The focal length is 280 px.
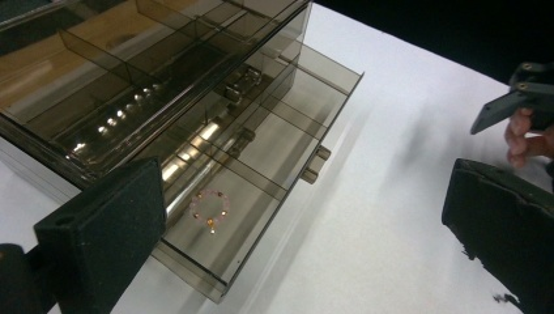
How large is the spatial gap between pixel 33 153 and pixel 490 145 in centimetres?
40.7

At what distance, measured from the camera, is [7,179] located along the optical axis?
0.710 feet

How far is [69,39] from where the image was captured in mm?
198

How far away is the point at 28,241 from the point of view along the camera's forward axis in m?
0.195

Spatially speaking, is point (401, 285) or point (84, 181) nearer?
point (84, 181)

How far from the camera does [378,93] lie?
347 mm

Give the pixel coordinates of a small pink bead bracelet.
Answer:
(211,211)

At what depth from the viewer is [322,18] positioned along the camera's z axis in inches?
16.76

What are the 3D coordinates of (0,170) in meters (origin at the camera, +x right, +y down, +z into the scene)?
(-0.215, 0.010, 0.219)

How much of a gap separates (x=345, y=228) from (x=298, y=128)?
0.110m

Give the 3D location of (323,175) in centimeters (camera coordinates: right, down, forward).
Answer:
(4.3, 1.7, 26.6)

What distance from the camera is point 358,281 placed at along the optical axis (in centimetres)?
21.6

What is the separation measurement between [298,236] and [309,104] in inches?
6.02

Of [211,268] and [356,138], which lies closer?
[211,268]

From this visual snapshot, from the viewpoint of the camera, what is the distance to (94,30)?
0.215 metres

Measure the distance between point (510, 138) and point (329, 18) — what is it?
0.290 m

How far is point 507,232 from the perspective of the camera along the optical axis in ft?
0.221

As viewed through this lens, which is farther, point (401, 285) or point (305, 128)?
point (305, 128)
